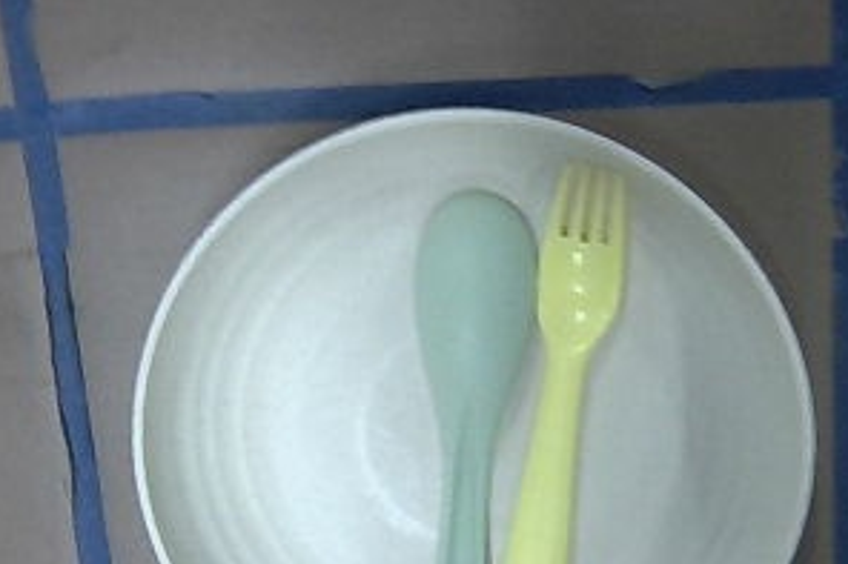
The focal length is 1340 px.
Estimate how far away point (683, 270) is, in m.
0.413
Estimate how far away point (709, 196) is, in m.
0.411
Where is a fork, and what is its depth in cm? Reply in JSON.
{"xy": [588, 224], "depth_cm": 39.8}
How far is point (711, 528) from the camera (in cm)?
43.8
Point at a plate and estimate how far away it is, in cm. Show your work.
Position in the image: (282, 410)
Edge pixels: (133, 436), (812, 436)
Size in the image = 812 - 133 = 679 px
Real size: about 20.8 cm
Distance = focal length * real size / size in the image = 1340 * 20.8 / 679 = 41.0 cm
